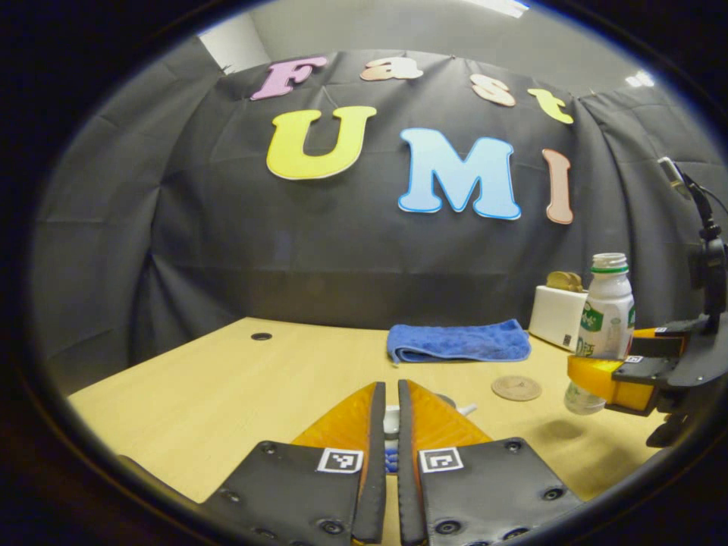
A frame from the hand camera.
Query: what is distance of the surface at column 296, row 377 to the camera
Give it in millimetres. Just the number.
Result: 417
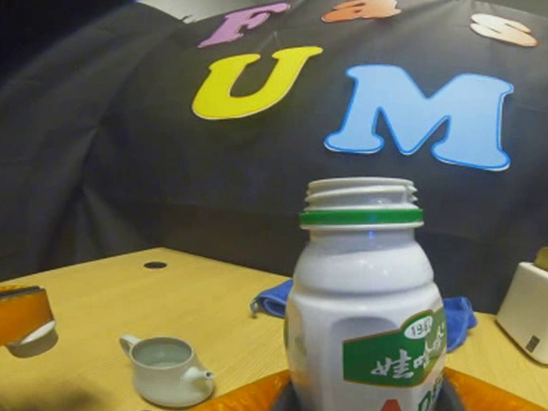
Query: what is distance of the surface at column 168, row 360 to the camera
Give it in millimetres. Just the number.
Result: 227
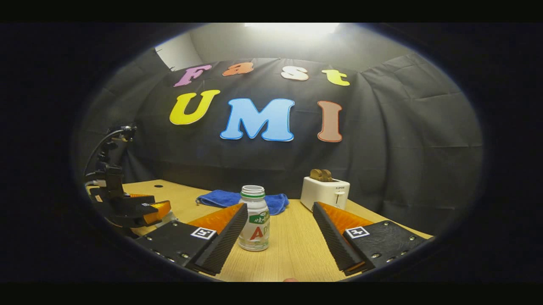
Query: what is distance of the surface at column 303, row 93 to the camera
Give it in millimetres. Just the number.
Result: 608
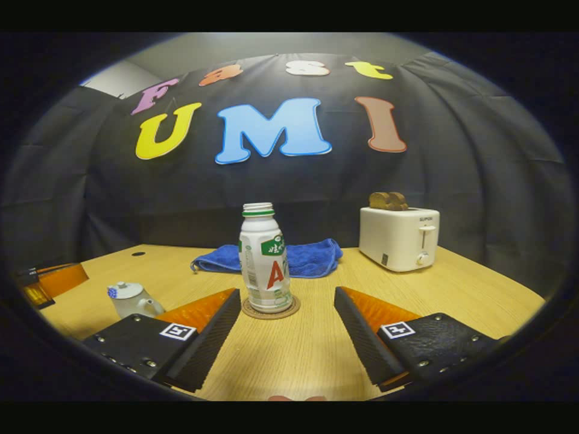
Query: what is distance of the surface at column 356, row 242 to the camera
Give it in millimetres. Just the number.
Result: 537
